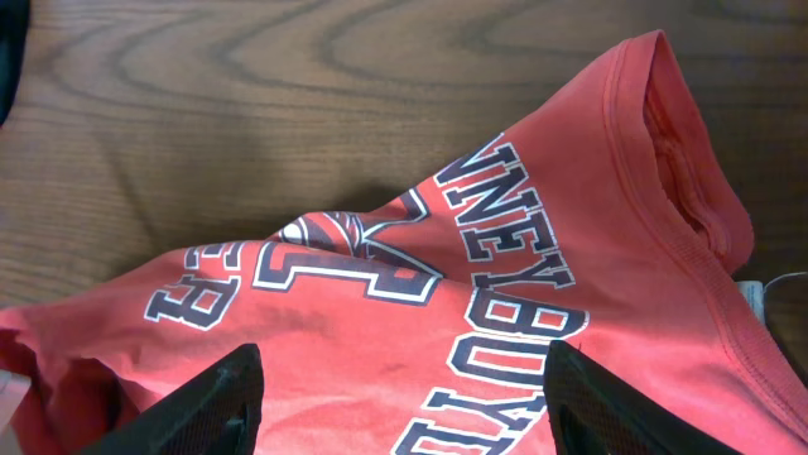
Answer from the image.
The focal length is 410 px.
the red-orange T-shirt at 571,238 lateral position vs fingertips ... right 3.2 in
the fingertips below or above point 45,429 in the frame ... above
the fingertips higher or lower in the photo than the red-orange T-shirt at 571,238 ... lower
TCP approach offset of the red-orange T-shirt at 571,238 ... 4.1 in
